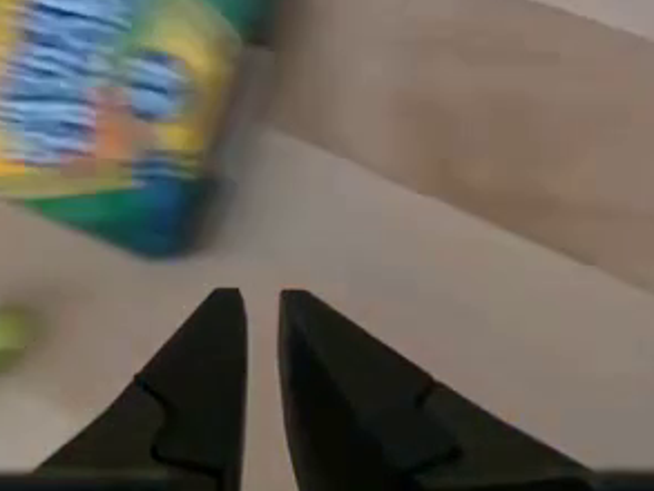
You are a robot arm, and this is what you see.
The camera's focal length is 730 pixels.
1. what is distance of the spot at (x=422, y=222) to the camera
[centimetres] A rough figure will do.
17 cm
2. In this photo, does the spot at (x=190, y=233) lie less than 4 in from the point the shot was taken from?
no
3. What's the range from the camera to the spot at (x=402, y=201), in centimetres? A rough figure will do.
17 cm
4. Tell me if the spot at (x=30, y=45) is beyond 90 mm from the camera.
yes
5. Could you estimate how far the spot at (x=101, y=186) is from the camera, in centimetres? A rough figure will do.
16 cm
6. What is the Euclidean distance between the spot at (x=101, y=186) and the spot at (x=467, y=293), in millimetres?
86 mm
